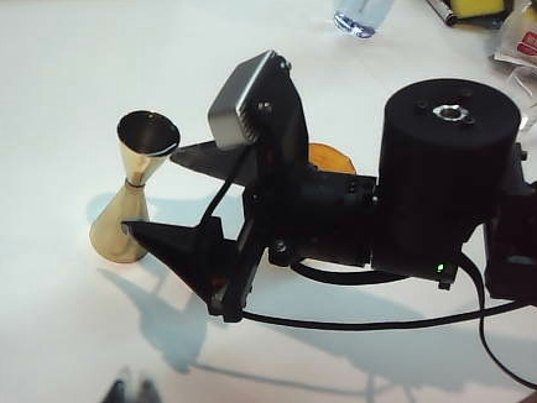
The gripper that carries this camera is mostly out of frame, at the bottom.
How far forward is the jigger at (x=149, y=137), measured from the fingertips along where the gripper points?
28.2 cm
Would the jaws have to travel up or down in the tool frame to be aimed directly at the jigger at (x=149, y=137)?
down
